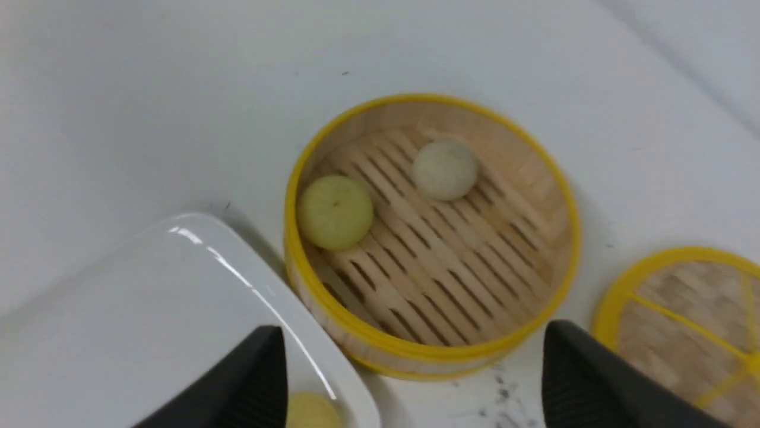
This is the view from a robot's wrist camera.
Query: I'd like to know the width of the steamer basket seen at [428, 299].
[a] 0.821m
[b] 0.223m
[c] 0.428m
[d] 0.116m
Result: b
